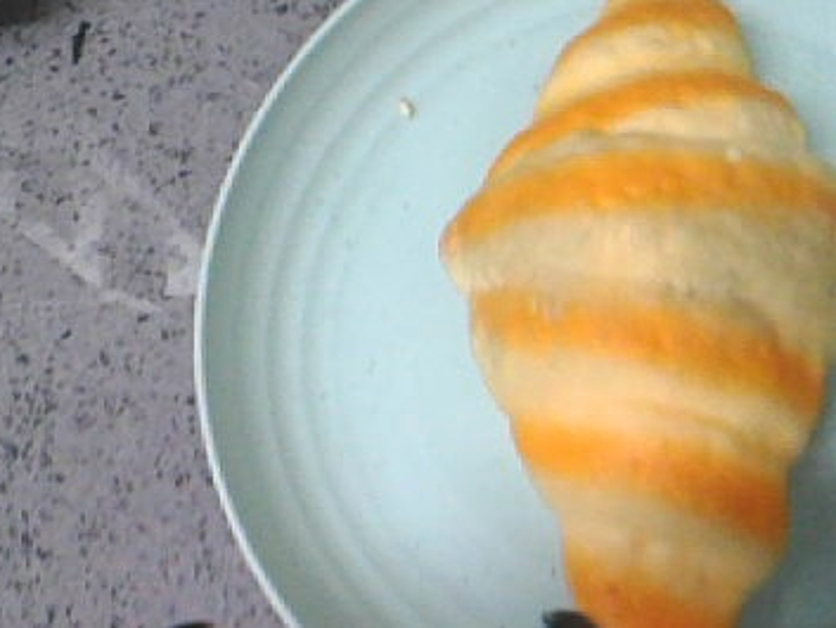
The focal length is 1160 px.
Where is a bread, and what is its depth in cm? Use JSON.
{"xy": [657, 250], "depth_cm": 21.4}
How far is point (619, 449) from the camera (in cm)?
21.8
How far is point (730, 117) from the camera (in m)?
0.227
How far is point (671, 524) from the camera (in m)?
0.217
